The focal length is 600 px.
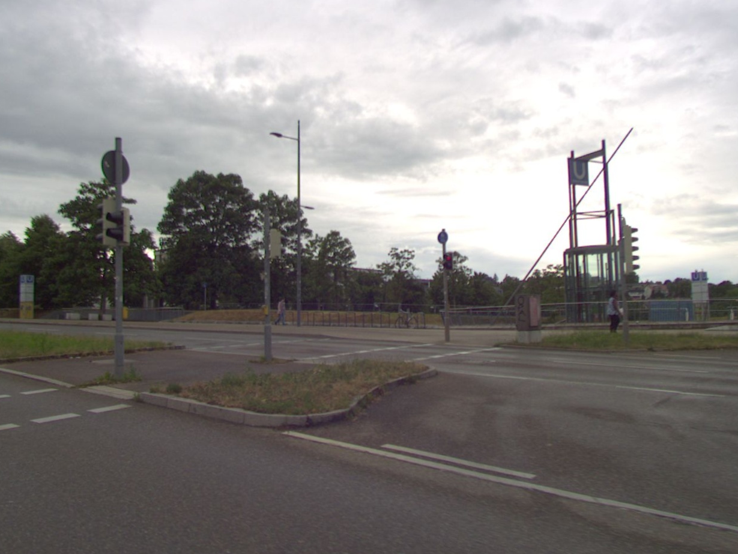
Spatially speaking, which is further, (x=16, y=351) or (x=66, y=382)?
(x=16, y=351)

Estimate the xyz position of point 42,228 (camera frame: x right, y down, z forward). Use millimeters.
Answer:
(-29964, -4301, 54089)

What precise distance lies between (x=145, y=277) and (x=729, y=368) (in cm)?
3993

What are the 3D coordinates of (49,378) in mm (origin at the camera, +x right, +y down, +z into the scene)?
(-6214, 1916, 11428)

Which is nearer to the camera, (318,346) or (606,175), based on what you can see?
(318,346)

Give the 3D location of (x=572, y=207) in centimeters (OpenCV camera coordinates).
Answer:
(1375, -456, 4105)

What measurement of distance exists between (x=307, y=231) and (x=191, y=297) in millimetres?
13392

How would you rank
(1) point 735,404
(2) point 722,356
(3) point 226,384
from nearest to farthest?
1. (1) point 735,404
2. (3) point 226,384
3. (2) point 722,356

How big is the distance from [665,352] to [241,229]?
4486 cm

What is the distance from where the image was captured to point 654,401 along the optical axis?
885 centimetres

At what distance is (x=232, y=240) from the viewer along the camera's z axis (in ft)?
184

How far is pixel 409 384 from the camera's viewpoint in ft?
32.2

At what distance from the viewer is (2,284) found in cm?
5168

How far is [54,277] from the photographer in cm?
4538

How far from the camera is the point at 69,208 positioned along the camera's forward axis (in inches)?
1794

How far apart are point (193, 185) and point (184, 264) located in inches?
343

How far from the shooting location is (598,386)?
10671mm

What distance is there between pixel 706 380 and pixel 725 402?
3.04 m

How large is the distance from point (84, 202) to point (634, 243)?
4235cm

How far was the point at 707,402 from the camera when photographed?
28.9 ft

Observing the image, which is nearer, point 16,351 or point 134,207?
point 16,351

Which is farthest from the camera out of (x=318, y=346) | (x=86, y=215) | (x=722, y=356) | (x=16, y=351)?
(x=86, y=215)

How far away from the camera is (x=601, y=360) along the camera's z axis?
52.5 ft
